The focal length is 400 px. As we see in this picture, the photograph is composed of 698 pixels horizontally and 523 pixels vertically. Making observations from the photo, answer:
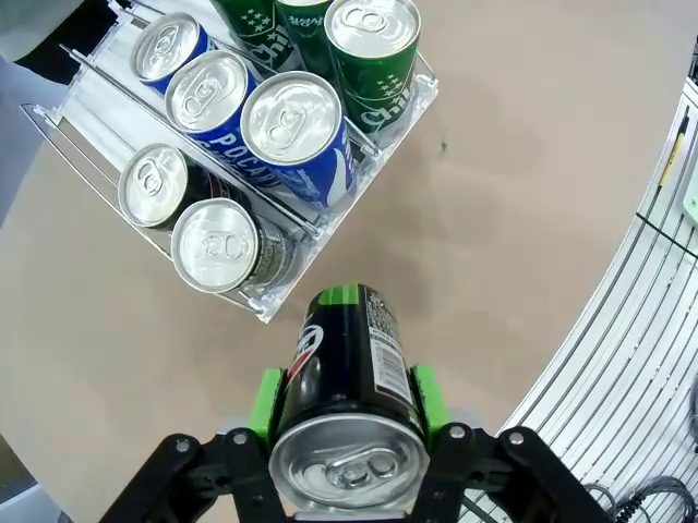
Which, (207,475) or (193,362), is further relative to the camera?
(193,362)

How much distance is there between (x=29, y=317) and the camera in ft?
1.171

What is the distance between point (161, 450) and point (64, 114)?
451 mm

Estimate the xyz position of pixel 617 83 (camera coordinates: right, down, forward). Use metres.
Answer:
(0.276, -0.188, 0.309)

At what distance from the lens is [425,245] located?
32.2cm

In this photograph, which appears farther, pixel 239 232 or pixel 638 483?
pixel 638 483

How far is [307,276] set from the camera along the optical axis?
12.95 inches

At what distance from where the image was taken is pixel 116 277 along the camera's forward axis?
0.346 m

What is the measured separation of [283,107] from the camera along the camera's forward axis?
0.614ft

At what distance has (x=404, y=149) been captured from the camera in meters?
0.325

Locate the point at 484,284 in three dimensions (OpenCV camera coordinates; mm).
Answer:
(112, 17, 317)

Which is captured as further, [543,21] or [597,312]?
[597,312]

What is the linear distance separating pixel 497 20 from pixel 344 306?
0.338m

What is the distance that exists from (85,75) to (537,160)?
1.642 feet

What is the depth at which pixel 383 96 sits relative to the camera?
0.754 ft

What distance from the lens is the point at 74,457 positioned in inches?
13.65

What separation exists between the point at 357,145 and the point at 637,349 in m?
0.451
